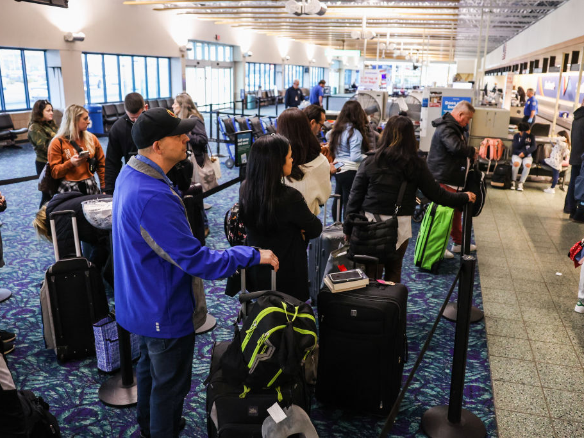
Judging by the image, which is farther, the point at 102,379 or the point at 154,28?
the point at 154,28

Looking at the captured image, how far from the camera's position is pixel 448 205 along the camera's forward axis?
3.81 m

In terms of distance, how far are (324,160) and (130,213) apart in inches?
69.5

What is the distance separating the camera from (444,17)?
17846mm

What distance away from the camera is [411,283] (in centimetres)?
497

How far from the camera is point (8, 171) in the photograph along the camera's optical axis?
10073 millimetres

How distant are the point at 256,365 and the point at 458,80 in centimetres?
2886

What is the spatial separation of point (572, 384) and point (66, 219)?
147 inches

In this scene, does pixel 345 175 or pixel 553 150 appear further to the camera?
pixel 553 150

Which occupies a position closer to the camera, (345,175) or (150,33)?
(345,175)

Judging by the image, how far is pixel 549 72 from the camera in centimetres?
1520

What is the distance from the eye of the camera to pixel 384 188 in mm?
3725

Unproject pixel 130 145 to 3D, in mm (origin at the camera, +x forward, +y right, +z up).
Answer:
(4261, -1373, 627)

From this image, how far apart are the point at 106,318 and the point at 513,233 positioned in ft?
17.8

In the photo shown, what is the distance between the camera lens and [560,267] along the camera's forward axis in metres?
5.50

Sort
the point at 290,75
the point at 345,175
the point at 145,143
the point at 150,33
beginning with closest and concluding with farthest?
the point at 145,143 → the point at 345,175 → the point at 150,33 → the point at 290,75

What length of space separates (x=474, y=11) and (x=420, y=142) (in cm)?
1039

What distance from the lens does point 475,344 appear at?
384cm

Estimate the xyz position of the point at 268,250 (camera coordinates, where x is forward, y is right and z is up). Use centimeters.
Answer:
(223, -11, -14)

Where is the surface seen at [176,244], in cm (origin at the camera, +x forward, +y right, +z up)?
(198, -46, -10)

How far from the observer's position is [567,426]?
9.52ft

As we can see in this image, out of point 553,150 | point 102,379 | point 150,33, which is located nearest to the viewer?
point 102,379

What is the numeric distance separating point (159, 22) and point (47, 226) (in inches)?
681
